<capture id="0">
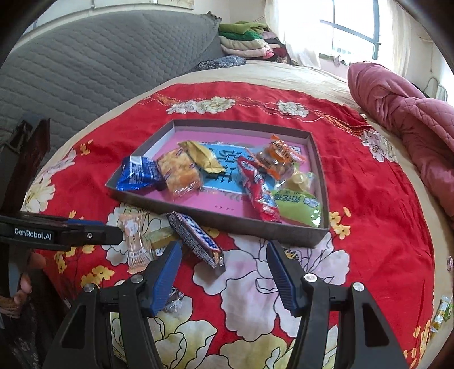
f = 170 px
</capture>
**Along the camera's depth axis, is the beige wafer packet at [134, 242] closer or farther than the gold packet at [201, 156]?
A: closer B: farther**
A

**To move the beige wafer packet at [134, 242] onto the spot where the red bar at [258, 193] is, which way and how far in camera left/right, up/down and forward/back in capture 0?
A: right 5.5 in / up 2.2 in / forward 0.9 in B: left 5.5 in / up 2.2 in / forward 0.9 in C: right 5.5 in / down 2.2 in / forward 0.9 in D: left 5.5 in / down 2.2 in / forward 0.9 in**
A

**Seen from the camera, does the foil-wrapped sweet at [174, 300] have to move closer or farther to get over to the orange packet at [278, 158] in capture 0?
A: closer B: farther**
B

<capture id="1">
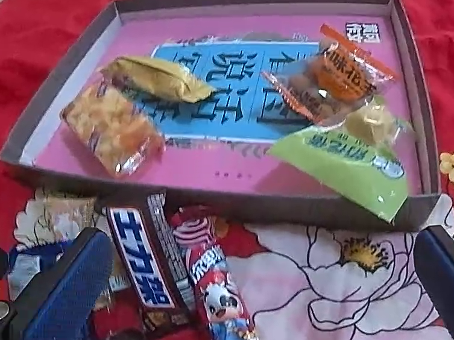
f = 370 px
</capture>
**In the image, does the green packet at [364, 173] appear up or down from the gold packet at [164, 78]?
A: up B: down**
B

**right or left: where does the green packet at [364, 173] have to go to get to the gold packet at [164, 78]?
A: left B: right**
A

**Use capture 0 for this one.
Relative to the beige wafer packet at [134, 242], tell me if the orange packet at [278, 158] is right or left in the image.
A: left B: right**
B

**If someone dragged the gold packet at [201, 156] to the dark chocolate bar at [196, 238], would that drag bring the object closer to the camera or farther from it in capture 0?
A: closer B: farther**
A

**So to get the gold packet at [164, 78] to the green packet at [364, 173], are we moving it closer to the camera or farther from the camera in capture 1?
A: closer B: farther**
A

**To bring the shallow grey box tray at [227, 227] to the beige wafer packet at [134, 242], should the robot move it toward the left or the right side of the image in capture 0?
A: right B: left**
B

